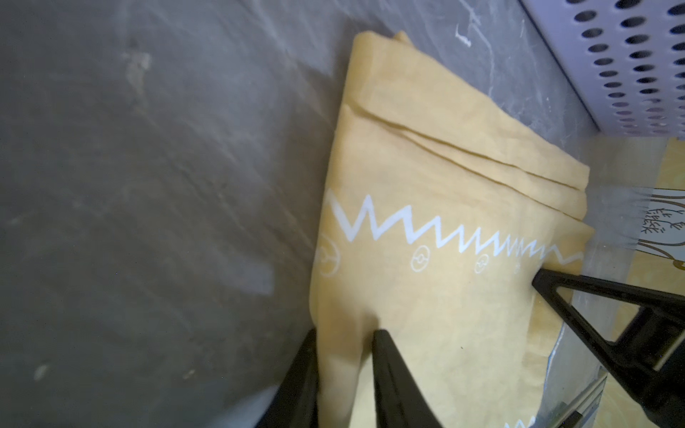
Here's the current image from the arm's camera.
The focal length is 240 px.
Depth reading at pixel (461, 63), in inches? Round it.
=> about 5 in
Tell me if pixel (285, 314) is beyond 7 in from the camera.
=> no
am i right that pixel (295, 143) is further from camera than pixel (609, 229)
=> no
Checking: how far is pixel (318, 27) from my camera right now, in inches? Round it.
=> about 3 in
How far away does pixel (278, 372) sit from the point where this was shot, in inches? Round it.
=> about 3 in
Looking at this photo, what's the depth of pixel (334, 309), in inches? Round it.
=> about 3 in
